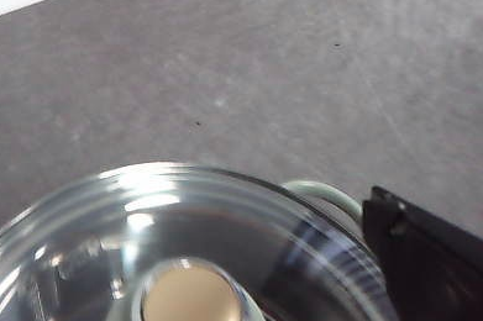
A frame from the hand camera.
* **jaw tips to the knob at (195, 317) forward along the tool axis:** 6.2 cm
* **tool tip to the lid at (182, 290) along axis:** 7.3 cm
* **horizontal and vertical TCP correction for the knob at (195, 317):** right by 0.7 cm, then down by 8.9 cm
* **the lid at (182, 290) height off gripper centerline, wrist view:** down by 8.4 cm
